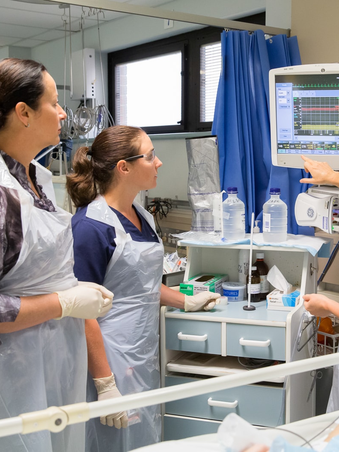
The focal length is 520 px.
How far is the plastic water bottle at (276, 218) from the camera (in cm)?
226.6
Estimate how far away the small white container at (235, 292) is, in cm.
228.7
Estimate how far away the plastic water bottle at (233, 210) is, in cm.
230.1
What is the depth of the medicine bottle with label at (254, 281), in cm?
222.5
